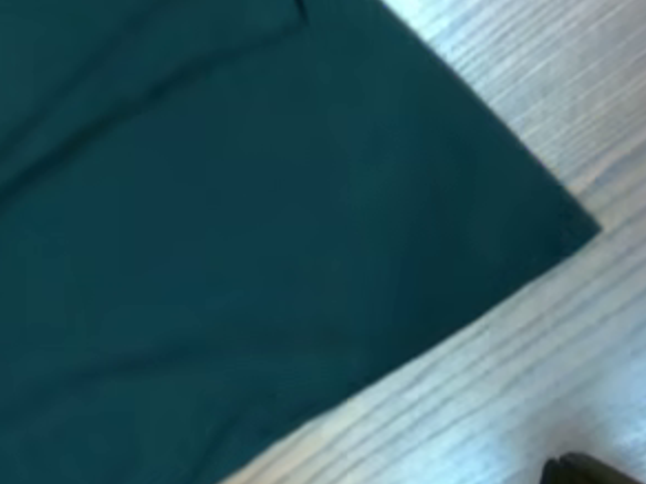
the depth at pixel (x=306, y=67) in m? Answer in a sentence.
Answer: The depth is 0.371 m.
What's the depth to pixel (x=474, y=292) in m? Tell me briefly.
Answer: Maybe 0.375 m.
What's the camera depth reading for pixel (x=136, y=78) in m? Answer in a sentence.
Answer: It's about 0.386 m away.
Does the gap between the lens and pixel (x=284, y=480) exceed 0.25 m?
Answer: yes
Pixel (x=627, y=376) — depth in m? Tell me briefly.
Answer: About 0.371 m.
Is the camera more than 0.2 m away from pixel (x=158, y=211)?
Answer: yes
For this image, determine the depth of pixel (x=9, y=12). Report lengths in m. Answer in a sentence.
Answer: It's roughly 0.392 m from the lens.
